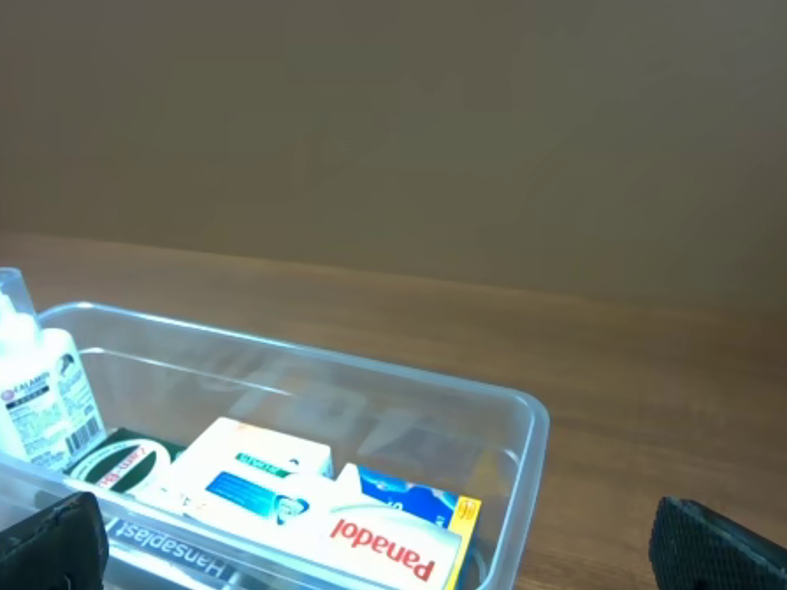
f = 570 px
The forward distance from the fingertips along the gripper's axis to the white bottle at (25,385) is 0.191 meters.
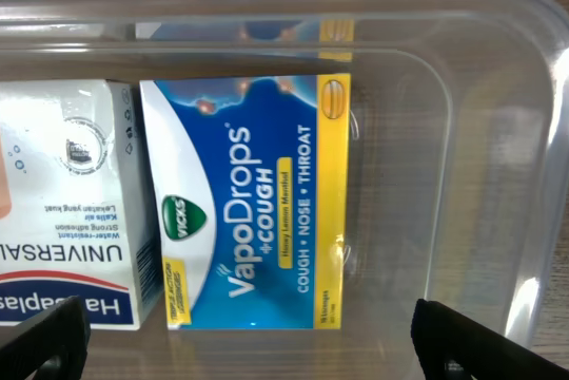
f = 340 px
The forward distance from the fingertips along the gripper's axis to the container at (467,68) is 0.091 meters.
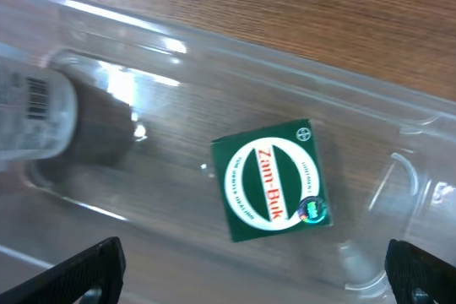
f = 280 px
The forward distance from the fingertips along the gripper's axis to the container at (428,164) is 0.093 meters.
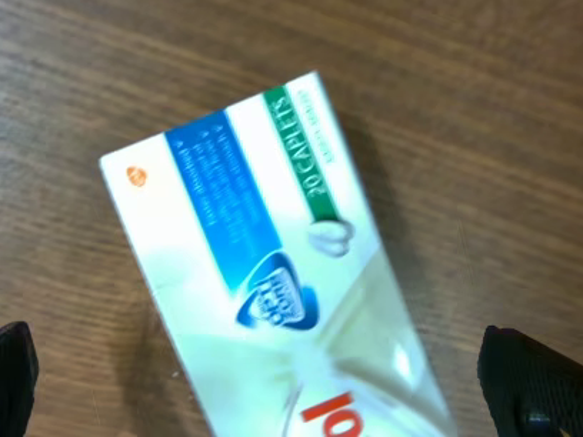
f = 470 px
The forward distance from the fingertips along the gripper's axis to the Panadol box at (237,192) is 0.018 meters.
